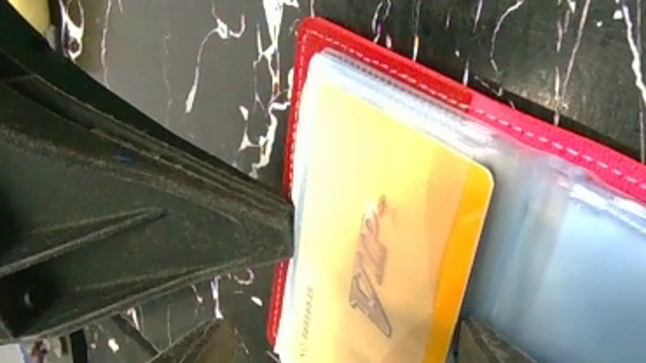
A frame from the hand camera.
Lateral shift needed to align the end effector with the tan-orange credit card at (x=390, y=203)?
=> Right by 1.0 centimetres
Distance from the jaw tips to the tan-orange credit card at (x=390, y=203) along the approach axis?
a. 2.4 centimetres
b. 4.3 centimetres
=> a.
